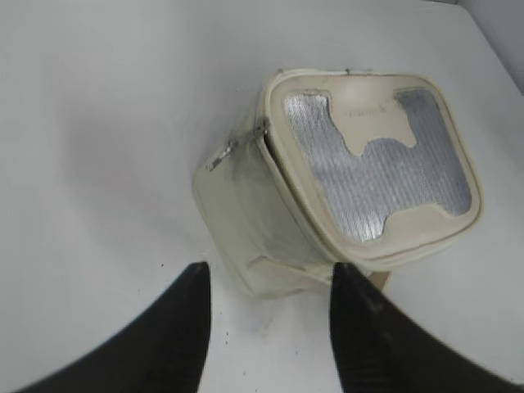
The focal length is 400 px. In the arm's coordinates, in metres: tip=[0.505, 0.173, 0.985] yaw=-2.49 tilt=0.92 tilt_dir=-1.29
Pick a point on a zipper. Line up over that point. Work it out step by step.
Zipper: at (237, 145)
Going straight down, the gripper lands at: (134, 347)
Offset right in the image ≈ 0.031 m
Offset up in the image ≈ 0.123 m
Image right, in the arm's axes = (cos(yaw), sin(yaw)) = (cos(-2.49), sin(-2.49)) = (-0.795, -0.606)
Image up, in the arm's axes = (-sin(yaw), cos(yaw)) = (0.606, -0.795)
Move = offset right × image right + offset up × image up = 0.031 × (-0.795, -0.606) + 0.123 × (0.606, -0.795) = (0.050, -0.117) m
Target = tip + move = (0.505, 0.173) + (0.050, -0.117) = (0.555, 0.056) m
Distance to move = √(0.050² + (-0.117)²) = 0.127 m
Lined up already (within 0.02 m)? 0.127 ≥ 0.02, so no
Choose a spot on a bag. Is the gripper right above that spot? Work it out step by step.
Bag: at (246, 213)
Going straight down, the gripper lands at: (134, 347)
Offset right in the image ≈ 0.052 m
Offset up in the image ≈ 0.088 m
Image right, in the arm's axes = (cos(yaw), sin(yaw)) = (cos(-2.49), sin(-2.49)) = (-0.795, -0.606)
Image up, in the arm's axes = (-sin(yaw), cos(yaw)) = (0.606, -0.795)
Move = offset right × image right + offset up × image up = 0.052 × (-0.795, -0.606) + 0.088 × (0.606, -0.795) = (0.012, -0.101) m
Target = tip + move = (0.505, 0.173) + (0.012, -0.101) = (0.517, 0.072) m
Distance to move = √(0.012² + (-0.101)²) = 0.102 m
Lined up (within 0.02 m)? 0.102 ≥ 0.02, so no
